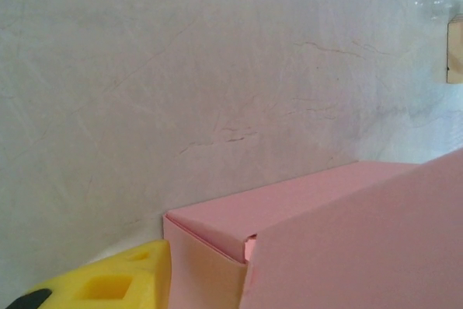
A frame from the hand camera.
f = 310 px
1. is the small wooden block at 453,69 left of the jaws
No
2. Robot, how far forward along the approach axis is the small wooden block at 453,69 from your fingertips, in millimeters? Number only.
224
